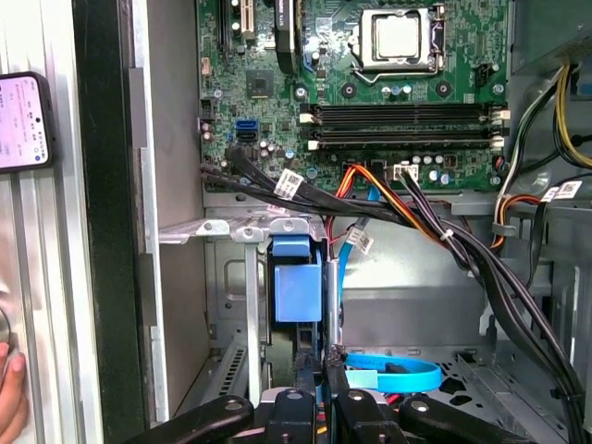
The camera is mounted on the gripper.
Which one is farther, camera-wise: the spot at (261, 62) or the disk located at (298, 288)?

Between the spot at (261, 62) and the disk located at (298, 288), the object deeper in the scene is the spot at (261, 62).

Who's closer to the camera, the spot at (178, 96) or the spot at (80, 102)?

When the spot at (178, 96) and the spot at (80, 102) are compared by distance to the camera, the closer is the spot at (80, 102).

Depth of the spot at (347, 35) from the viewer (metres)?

The distance between the lens and the spot at (347, 35) is 0.289 meters.

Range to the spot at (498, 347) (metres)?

The spot at (498, 347) has a depth from the camera of 0.313 meters.

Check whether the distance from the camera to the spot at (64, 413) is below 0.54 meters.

yes

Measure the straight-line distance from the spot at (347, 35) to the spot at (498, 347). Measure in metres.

Taking depth into account, the spot at (347, 35) and the spot at (498, 347) are 0.289 meters apart.

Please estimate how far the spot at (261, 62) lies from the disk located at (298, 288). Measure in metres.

The straight-line distance between the spot at (261, 62) and the disk located at (298, 288) is 0.205 meters.

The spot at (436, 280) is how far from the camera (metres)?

In camera coordinates, the spot at (436, 280) has a depth of 0.324 meters.

